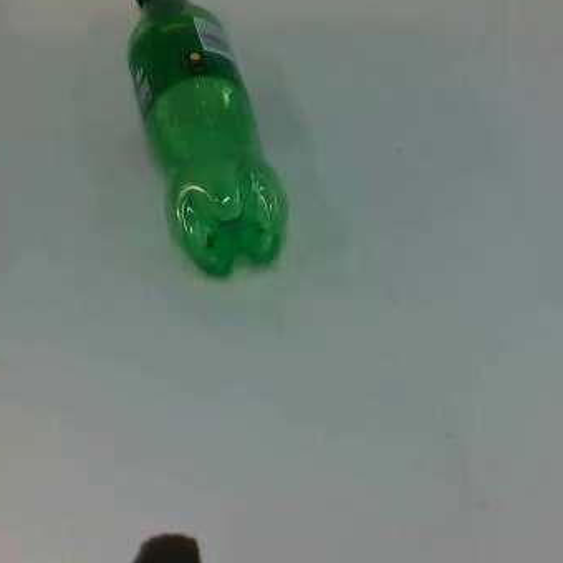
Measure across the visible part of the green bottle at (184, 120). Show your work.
True size: about 5.8 cm
Edges: (145, 131), (250, 104)
Size in pixels = sqrt((250 - 145)^2 + (131 - 104)^2) = 108 px
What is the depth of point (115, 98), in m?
0.620
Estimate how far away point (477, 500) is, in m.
0.428
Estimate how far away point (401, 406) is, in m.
0.461
